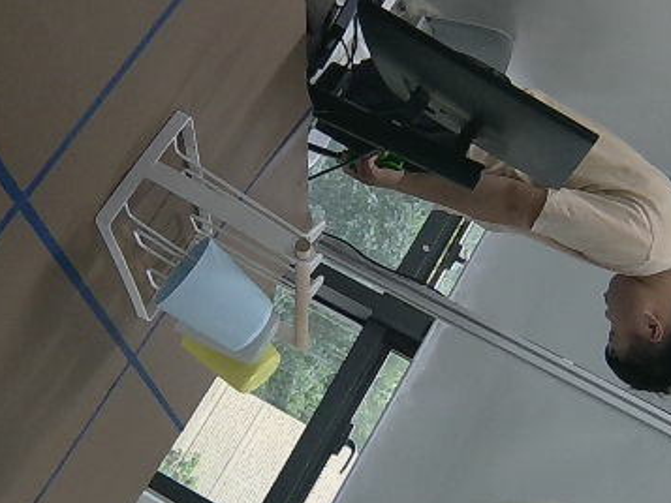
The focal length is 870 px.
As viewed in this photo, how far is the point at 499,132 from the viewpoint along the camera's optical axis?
119.5 centimetres

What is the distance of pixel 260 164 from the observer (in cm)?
109.8

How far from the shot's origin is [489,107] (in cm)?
110.5

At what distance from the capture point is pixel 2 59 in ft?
1.795

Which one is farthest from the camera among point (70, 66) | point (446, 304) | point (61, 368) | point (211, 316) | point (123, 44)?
point (446, 304)

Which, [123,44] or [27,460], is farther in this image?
[27,460]

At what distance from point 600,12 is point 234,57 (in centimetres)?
191.4

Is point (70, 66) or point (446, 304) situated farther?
point (446, 304)

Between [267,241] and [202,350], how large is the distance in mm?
170

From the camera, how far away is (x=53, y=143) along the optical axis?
2.108 ft

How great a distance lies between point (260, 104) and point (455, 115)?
35.4 centimetres

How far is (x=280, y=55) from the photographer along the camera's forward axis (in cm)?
97.9

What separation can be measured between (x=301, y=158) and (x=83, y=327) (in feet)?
1.636

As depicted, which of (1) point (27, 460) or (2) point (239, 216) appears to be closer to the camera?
(2) point (239, 216)

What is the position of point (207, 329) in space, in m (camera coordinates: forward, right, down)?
(0.756, -0.111, 0.068)

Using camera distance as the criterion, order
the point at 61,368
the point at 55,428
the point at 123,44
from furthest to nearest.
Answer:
the point at 55,428, the point at 61,368, the point at 123,44

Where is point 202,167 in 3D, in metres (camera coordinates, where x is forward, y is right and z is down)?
(0.889, -0.133, -0.083)

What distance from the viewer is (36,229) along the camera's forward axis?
674 mm

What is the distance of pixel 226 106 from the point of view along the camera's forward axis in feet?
2.981

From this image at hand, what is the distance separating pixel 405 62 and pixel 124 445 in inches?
24.23

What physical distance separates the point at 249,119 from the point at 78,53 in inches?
14.68

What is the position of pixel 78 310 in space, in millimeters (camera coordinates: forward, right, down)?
(808, -237, 55)

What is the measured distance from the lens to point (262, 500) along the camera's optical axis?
8.887 feet
